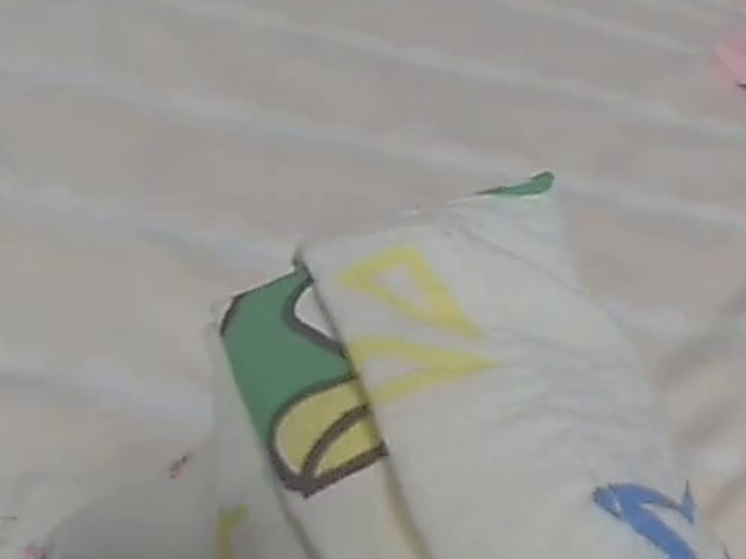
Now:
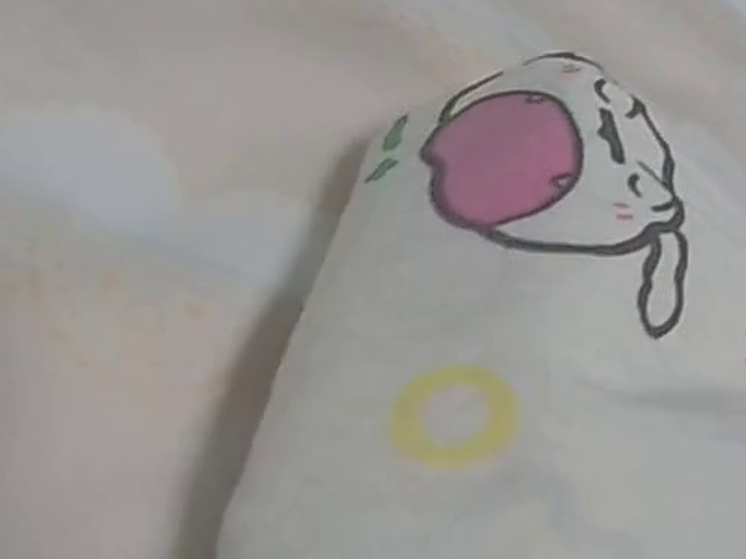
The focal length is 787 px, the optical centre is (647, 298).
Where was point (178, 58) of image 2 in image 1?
[65, 499]
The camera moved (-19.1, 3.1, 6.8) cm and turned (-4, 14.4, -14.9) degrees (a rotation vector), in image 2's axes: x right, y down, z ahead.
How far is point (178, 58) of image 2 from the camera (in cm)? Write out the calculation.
Match in image 1: (65, 499)
Lens distortion: too large to triangulate
Depth ≈ 10.8 cm
